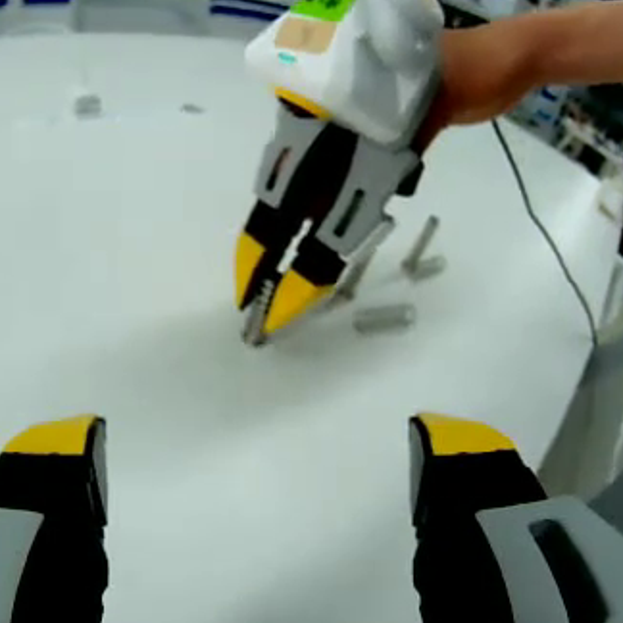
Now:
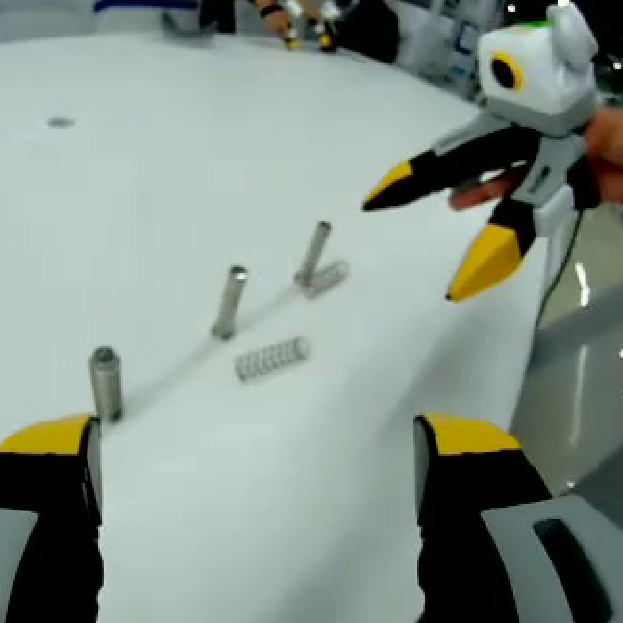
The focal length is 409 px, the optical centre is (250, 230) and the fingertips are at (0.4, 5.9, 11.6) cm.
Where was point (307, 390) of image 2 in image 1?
[400, 369]
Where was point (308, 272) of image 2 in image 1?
[414, 260]
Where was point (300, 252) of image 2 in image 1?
[409, 242]
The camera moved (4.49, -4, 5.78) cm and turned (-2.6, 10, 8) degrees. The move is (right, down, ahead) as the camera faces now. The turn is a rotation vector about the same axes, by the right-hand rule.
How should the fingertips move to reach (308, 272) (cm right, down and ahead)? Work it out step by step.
In image 1: (414, 260)
Lens distortion: small
With the camera's turn undone = (414, 260) rotated by (2.6, -10, -8) degrees = (337, 223)
Disparity in y = 223 - 272 = -49 px
Pixels from centre = 223 - 230 = -7 px
Depth = (focal length · move down - pixels from centre · move ahead) / disparity = (409 · (-4) - (-7) · 5.78) / (-49) = (-1636 - (-40.46)) / (-49) = -1595.54 / (-49) = 32.6 cm
Right of the camera = (x - centre x) · depth / focal length = (308 - 250) · 32.6 / 409 = 4.6 cm
Down from the camera = (y - centre y) · depth / focal length = (272 - 230) · 32.6 / 409 = 3.3 cm
From the fingertips = (right, down, depth) - fingertips = (4.6, 3.3, 32.6) - (0.4, 5.9, 11.6) = (4.2, -2.6, 21.0) cm
If I closed now, would that point be between the fingertips? no
